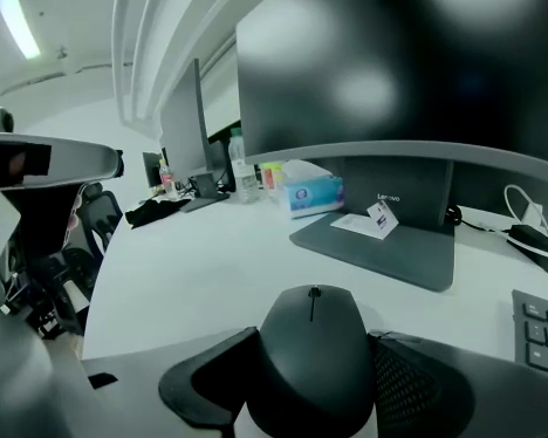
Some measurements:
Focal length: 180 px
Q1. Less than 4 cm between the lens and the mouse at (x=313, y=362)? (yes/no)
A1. no

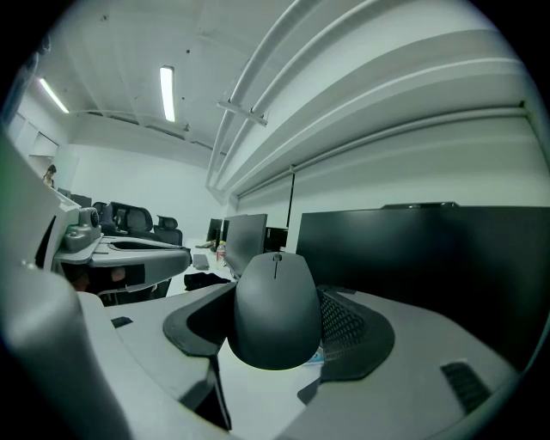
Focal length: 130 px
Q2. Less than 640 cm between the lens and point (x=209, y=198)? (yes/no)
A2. yes

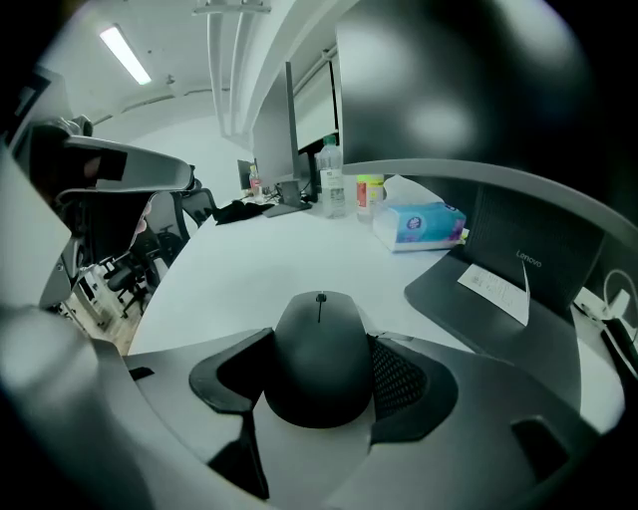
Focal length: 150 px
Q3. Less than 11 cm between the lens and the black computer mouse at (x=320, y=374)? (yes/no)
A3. yes

